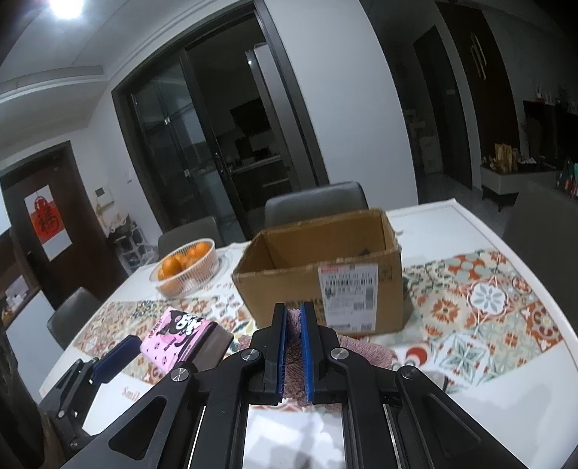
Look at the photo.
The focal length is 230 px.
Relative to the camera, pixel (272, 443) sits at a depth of 20.6 centimeters.
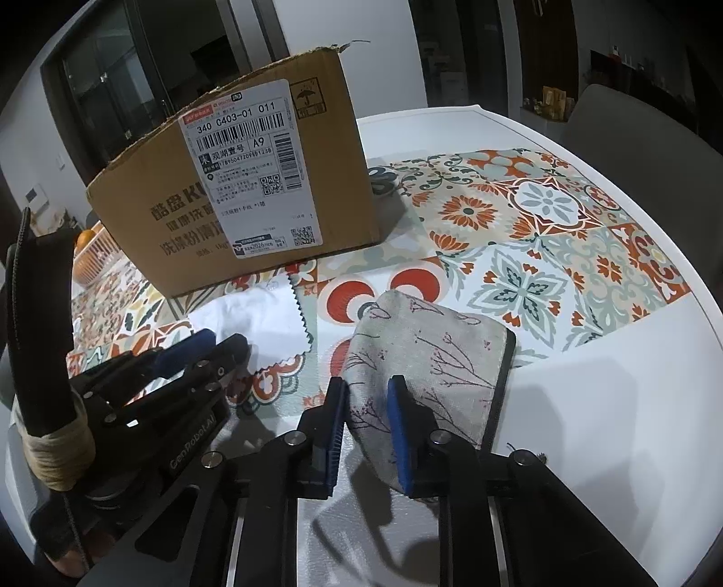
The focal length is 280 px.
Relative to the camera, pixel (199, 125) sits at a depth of 12.1 centimeters.
